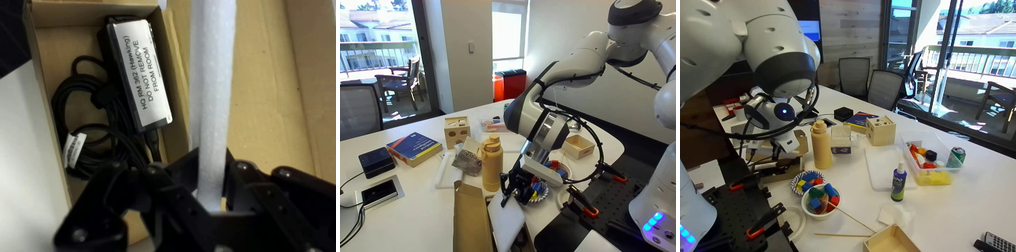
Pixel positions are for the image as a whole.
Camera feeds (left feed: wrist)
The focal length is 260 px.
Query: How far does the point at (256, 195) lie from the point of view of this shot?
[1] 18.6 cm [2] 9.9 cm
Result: 2
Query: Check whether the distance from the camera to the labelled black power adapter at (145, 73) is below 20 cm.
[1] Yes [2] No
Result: 2
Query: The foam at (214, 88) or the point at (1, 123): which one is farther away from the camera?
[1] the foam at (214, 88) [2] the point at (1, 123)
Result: 2
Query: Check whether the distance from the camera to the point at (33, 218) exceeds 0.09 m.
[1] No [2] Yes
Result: 2
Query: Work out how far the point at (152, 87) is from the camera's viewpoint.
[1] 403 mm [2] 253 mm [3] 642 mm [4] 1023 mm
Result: 2
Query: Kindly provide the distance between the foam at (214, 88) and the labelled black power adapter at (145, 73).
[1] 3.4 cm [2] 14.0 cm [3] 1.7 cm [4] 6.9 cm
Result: 2
